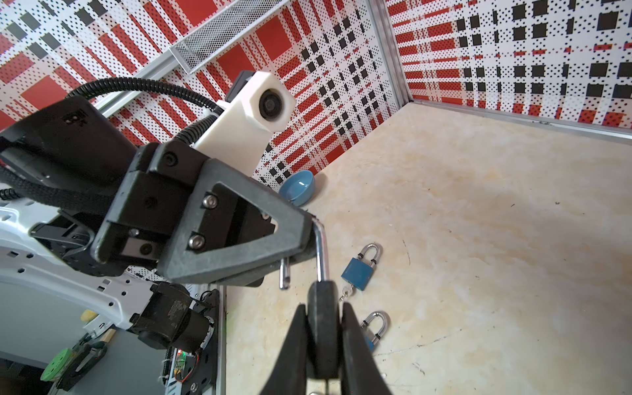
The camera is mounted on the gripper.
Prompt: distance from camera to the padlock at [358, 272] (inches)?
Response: About 14.7 in from the camera.

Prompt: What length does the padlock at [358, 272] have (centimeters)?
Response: It's about 8.6 cm long.

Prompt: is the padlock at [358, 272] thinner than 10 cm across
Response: yep

